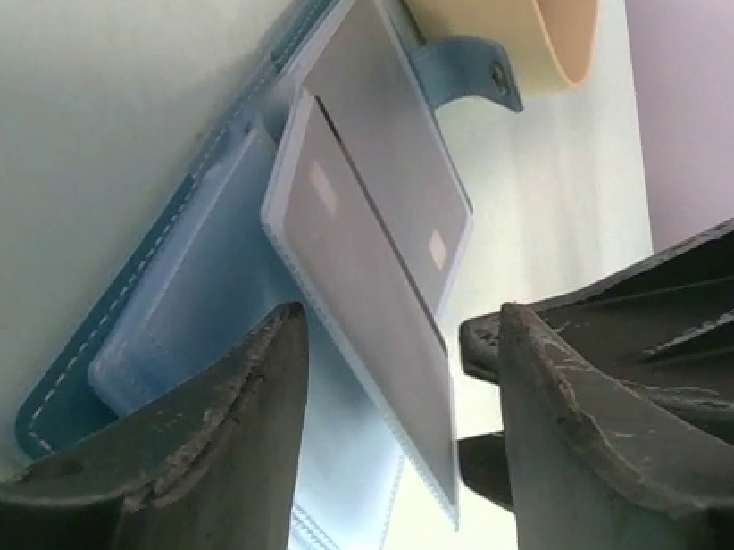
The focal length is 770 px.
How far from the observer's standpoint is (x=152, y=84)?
5.83 inches

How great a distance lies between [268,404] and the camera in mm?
104

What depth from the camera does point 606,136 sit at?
0.487m

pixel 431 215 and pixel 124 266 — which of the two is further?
pixel 431 215

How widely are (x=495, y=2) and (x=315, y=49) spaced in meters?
0.068

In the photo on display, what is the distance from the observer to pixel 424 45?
0.247 meters

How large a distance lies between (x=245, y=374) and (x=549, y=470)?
4.3 cm

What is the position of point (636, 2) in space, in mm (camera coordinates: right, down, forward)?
(230, -232, 629)

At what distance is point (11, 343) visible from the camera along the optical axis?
0.121 meters

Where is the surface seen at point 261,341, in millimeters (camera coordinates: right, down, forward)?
(-16, 10, 121)

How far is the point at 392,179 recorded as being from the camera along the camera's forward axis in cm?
20.7

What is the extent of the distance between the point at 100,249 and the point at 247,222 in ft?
0.100

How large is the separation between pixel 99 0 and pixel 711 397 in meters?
0.134

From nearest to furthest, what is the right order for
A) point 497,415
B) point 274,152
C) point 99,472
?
point 99,472
point 274,152
point 497,415

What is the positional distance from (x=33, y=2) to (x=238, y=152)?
48 mm

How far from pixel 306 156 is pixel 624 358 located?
0.252 ft

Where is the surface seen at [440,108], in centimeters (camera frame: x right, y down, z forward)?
(2.6, -5.8, 26.5)

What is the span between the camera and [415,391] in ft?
0.588

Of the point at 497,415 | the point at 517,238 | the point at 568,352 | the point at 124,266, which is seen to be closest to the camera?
the point at 568,352

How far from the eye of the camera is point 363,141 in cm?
19.3

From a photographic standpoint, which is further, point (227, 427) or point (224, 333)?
point (224, 333)

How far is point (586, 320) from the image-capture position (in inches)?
6.54

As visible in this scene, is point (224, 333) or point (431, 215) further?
point (431, 215)
